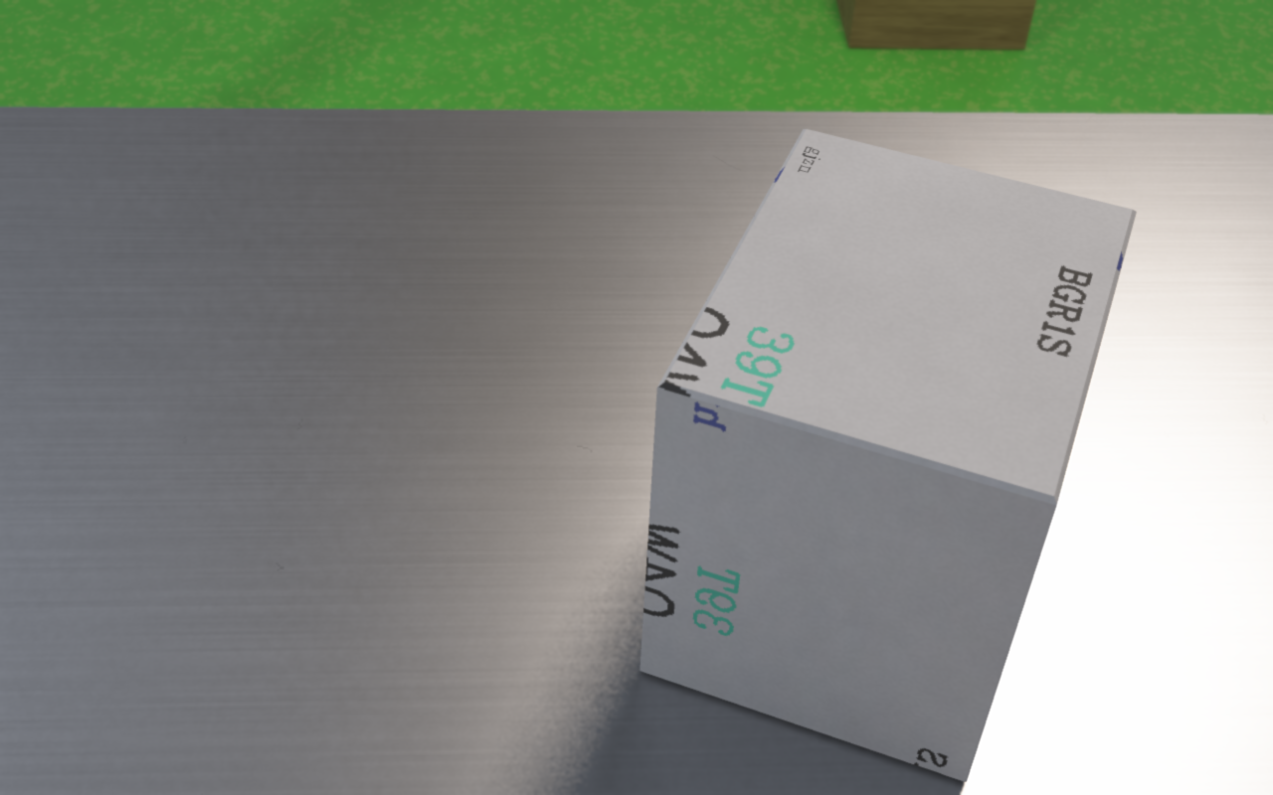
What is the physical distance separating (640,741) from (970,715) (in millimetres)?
56

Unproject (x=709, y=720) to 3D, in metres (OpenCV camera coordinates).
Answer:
(0.013, 0.056, 0.273)

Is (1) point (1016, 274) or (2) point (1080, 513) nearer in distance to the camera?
(1) point (1016, 274)

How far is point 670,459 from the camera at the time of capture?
24.1cm

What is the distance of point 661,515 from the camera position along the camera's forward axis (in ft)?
0.82

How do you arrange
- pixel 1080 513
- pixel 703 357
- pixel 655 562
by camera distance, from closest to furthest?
1. pixel 703 357
2. pixel 655 562
3. pixel 1080 513

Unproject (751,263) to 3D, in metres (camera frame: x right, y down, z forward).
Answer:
(0.018, -0.021, 0.252)

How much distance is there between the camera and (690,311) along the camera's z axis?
13.85 inches

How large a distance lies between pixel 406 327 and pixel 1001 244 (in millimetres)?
141

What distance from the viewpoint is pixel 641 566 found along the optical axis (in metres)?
0.30

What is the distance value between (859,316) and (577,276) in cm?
12.6

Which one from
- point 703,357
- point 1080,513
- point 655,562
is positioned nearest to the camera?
point 703,357

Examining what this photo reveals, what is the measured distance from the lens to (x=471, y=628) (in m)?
0.29

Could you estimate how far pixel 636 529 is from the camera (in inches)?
11.99

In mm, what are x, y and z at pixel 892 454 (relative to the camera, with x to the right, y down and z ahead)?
(36, 8, 223)

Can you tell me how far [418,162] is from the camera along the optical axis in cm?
38.9

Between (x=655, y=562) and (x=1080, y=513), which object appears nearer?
(x=655, y=562)

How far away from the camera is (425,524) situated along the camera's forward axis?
30.4 cm

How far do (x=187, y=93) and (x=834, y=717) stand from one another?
1.86 meters

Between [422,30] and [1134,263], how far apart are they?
1.83 metres

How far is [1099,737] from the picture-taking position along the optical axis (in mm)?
274

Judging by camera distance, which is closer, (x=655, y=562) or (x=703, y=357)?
(x=703, y=357)
